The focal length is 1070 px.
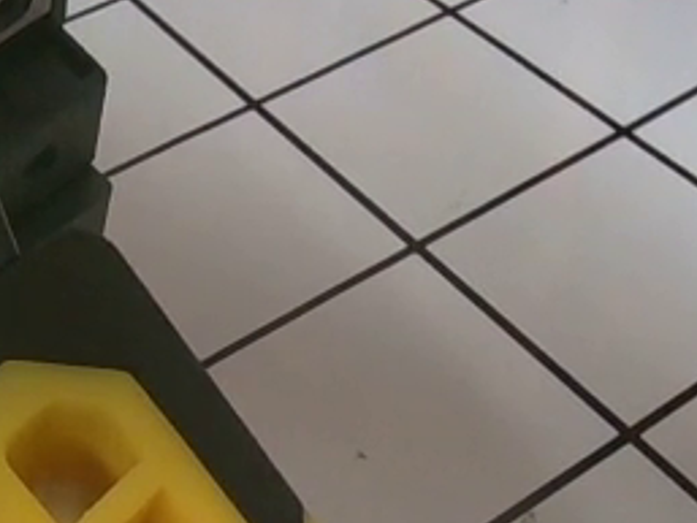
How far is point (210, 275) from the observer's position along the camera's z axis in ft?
1.21

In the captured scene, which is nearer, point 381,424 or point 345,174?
point 381,424

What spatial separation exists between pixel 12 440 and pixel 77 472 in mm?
12

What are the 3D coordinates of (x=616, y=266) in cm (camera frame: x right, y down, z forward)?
(8.9, 0.3, 37.2)

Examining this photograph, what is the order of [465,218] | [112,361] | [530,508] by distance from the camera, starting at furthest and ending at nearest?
[465,218] → [530,508] → [112,361]

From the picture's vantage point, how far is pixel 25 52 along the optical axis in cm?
13.2

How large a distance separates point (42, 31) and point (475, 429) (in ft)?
0.72

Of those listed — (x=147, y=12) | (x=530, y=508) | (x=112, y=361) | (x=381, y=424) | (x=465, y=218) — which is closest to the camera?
(x=112, y=361)

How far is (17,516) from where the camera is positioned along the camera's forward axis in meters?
0.09

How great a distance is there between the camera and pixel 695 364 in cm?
34.2

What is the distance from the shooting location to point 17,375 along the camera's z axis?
3.83 inches

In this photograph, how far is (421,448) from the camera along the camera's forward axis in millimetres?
318

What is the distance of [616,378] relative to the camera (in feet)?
1.11

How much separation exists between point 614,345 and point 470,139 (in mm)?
108

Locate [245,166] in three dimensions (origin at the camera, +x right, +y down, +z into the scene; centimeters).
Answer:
(-3.9, -3.4, 40.8)

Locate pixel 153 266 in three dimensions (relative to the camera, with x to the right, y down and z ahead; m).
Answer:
(-0.068, 0.002, 0.372)

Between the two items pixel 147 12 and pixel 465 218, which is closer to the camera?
pixel 465 218

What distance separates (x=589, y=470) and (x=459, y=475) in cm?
3.8

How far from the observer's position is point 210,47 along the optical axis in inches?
18.16

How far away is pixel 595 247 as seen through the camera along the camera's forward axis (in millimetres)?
378

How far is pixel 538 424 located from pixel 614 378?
0.101 ft
